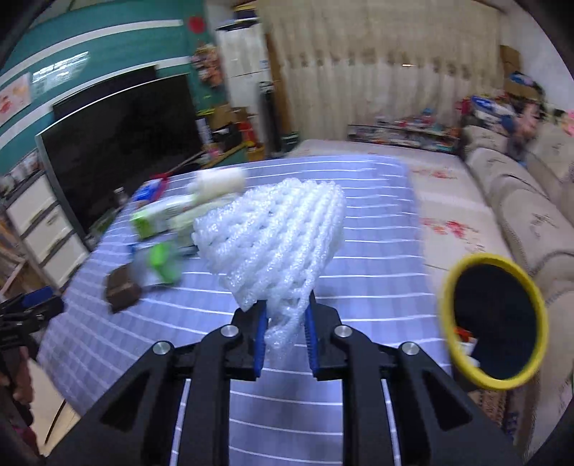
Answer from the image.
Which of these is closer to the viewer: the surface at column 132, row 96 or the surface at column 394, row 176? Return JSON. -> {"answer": "surface at column 394, row 176"}
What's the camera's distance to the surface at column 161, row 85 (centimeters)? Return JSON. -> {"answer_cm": 133.7}
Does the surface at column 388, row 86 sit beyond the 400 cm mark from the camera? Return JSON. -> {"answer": false}
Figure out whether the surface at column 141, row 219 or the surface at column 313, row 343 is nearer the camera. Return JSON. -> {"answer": "surface at column 313, row 343"}
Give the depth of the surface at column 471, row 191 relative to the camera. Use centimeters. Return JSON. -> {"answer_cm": 119.8}
